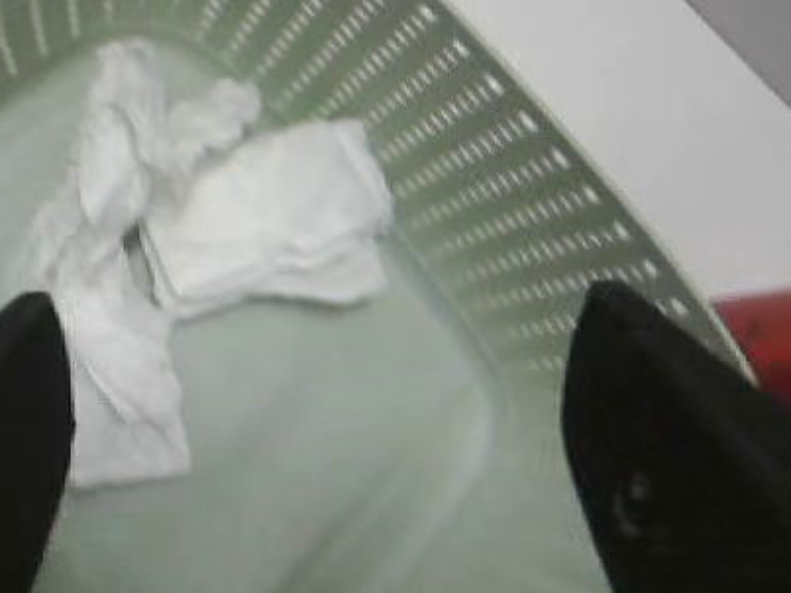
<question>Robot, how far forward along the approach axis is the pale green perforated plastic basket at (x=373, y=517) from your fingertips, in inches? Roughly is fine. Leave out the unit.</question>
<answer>6</answer>
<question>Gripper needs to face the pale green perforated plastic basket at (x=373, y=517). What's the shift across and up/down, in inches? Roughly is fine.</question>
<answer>1 right, 7 down</answer>
